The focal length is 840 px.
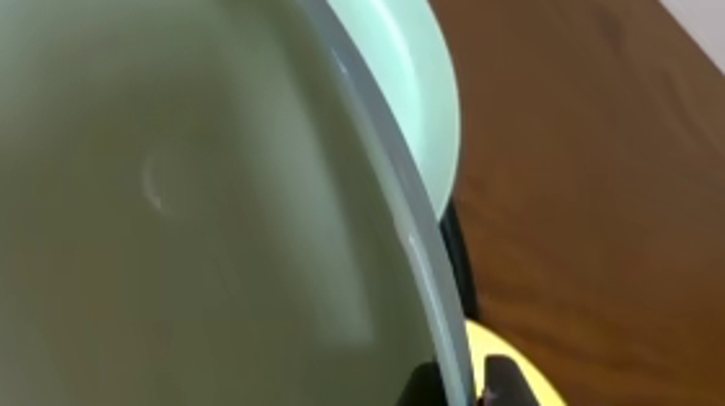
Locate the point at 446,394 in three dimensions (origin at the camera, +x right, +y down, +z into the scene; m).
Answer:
(0.009, 0.019, 0.084)

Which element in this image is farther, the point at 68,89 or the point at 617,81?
the point at 617,81

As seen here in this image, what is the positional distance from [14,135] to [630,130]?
0.507m

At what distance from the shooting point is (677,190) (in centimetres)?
59.9

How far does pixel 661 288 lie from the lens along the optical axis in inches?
21.66

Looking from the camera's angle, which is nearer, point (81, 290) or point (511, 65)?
point (81, 290)

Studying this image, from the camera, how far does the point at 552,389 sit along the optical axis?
44.1 cm

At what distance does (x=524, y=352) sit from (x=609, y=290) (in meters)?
0.096

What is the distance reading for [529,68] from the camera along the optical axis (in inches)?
20.54

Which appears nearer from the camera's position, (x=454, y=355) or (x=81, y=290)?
(x=454, y=355)

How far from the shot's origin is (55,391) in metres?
0.152

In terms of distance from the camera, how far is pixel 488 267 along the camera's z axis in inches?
17.58

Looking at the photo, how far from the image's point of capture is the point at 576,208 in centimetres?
51.4

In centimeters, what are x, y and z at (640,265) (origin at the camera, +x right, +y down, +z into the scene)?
(18.3, 4.1, 54.1)

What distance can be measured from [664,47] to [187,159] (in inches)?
23.86

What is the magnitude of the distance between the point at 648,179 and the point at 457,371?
532 mm

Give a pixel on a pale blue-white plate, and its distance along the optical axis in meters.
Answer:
(11,177), 0.145 meters

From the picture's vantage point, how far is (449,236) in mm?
425
